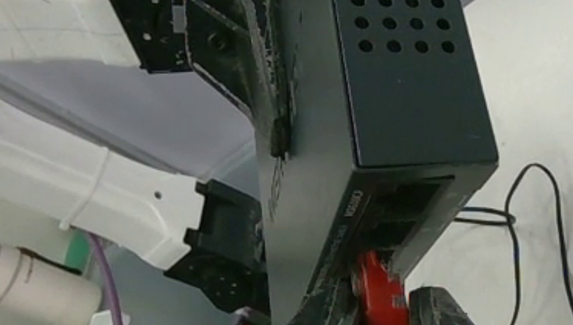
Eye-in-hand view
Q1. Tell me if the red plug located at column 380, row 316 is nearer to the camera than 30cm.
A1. yes

